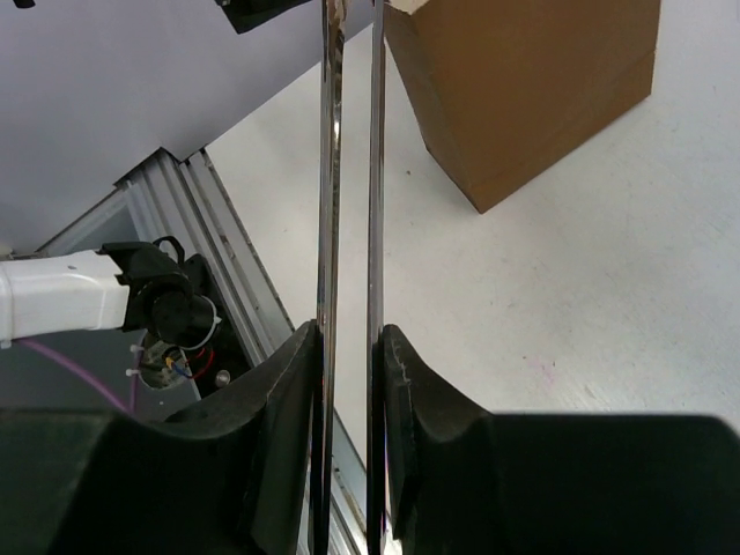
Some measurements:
3D dist the surface at (239, 400) to the bag at (519, 80): 36 cm
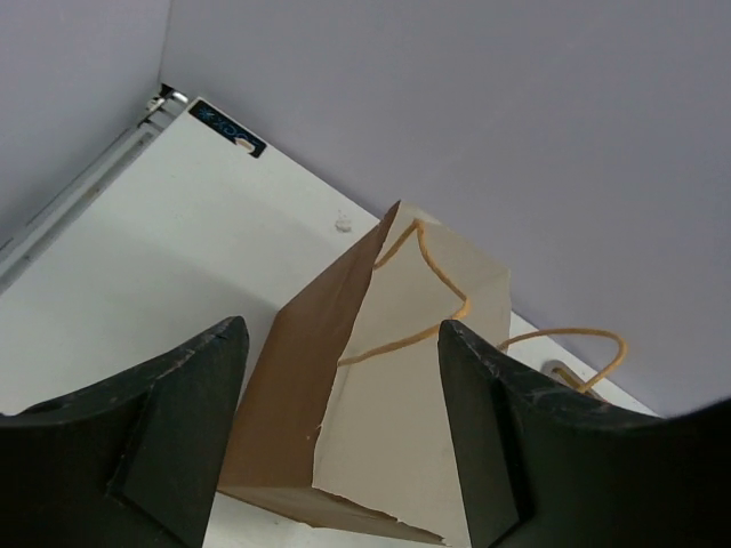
3D dist the bag at (377, 388) to the surface at (54, 242): 39 cm
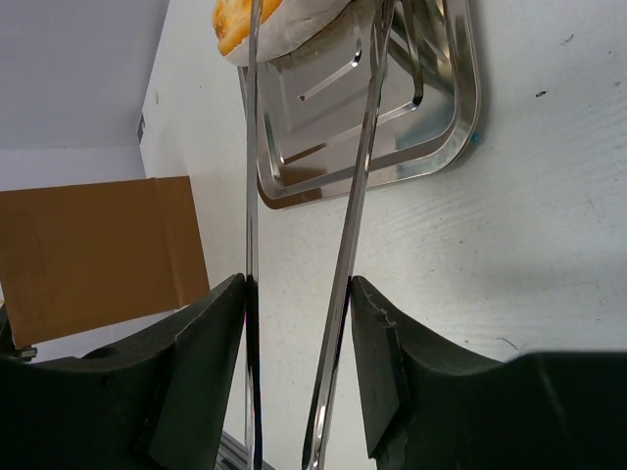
3D dist the flat steel tray at (392, 162) to the long pale-edged orange baguette loaf at (295, 23): 12 cm
